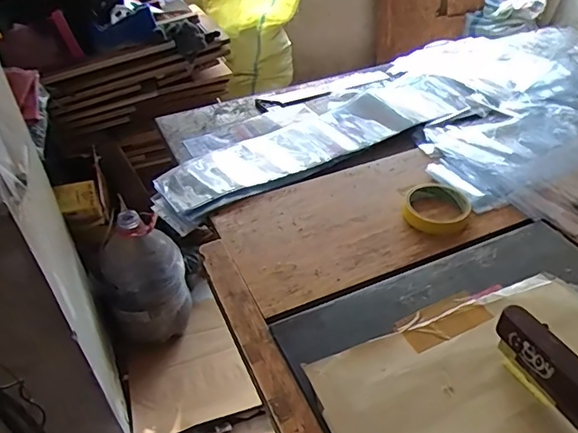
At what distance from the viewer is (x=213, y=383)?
56.54 inches

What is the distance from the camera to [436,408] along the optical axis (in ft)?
1.474

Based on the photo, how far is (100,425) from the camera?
116.1 cm

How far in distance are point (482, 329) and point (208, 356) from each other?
1.146 m

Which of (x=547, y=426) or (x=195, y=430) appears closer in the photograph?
(x=547, y=426)

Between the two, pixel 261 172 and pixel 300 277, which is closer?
pixel 300 277

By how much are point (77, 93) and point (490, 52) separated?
3.687ft

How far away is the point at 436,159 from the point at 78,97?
110.8 cm

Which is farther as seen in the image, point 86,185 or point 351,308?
point 86,185

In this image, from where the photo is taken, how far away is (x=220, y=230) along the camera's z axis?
2.192ft

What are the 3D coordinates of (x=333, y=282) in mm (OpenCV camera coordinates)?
(54, 79, 586)

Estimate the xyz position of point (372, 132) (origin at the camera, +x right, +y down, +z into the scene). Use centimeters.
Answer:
(14.8, -14.9, 86.9)

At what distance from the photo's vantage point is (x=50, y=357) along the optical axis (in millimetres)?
997

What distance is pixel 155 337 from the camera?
1478 millimetres

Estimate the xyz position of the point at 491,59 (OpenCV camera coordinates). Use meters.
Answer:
(0.482, -0.374, 1.160)

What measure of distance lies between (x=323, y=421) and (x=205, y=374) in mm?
1094

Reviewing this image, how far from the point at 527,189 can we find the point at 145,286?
1.025 meters

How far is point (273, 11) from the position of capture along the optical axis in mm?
2104

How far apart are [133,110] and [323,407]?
4.468 ft

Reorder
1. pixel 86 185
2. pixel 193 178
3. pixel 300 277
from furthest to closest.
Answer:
pixel 86 185 → pixel 193 178 → pixel 300 277

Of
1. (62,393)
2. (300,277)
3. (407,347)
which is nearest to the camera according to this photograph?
(407,347)

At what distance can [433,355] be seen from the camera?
1.620 ft

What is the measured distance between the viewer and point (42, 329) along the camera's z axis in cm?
93.8
